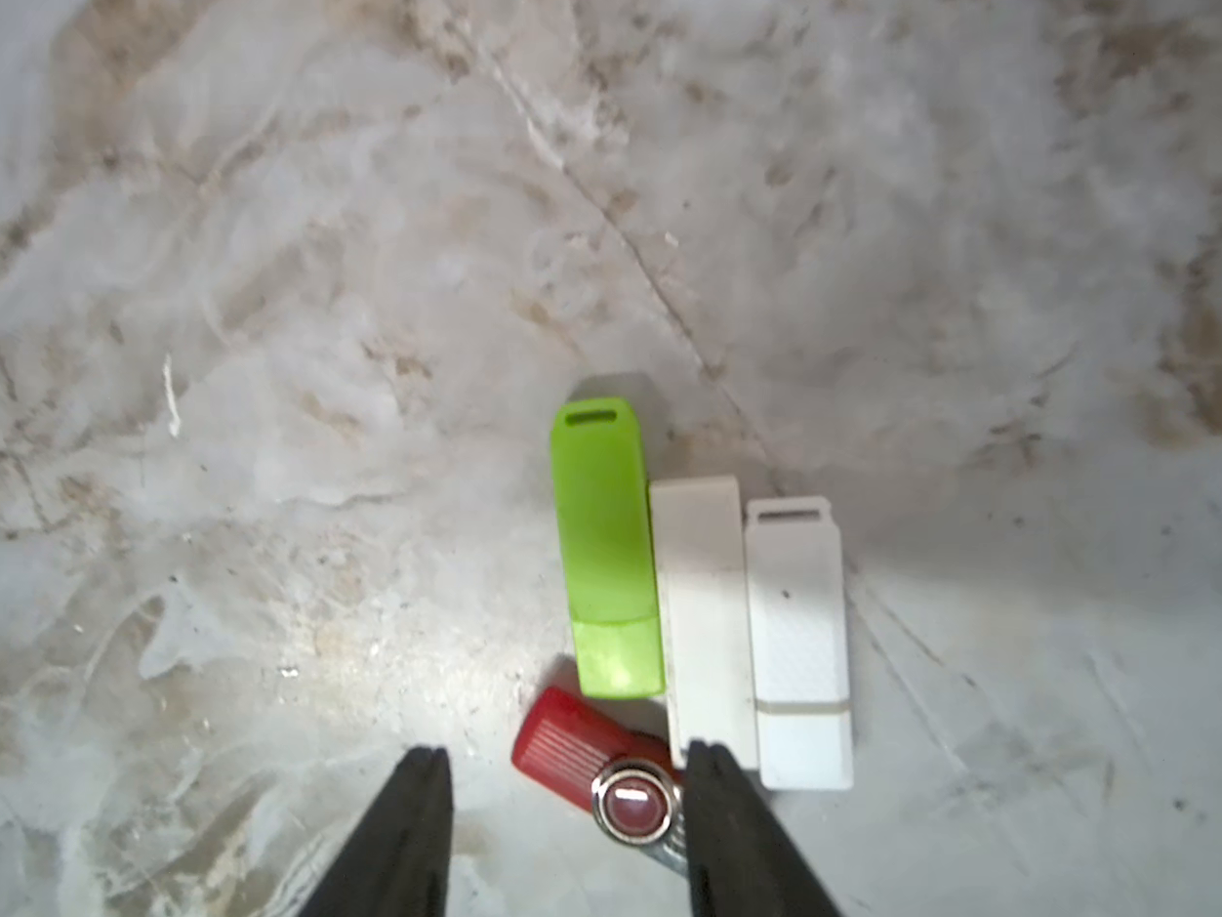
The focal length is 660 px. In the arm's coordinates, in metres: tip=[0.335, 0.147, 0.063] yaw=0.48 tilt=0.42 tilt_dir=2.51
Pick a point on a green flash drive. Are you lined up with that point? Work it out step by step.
Green flash drive: pixel (605, 545)
Going straight down, the gripper lands at: (613, 651)
Error right in the image ≈ -0.002 m
Error up in the image ≈ 0.022 m
Image right, in the arm's axes = (cos(yaw), sin(yaw)) = (cos(0.48), sin(0.48)) = (0.887, 0.462)
Image up, in the arm's axes = (-sin(yaw), cos(yaw)) = (-0.462, 0.887)
Move = error right · image right + error up · image up = -0.002 · (0.887, 0.462) + 0.022 · (-0.462, 0.887) = (-0.012, 0.019) m
New position = tip + move = (0.335, 0.147) + (-0.012, 0.019) = (0.323, 0.166) m
Length of the move = √((-0.012)² + 0.019²) = 0.022 m
Lined up (within 0.02 m)? 0.022 ≥ 0.02, so no
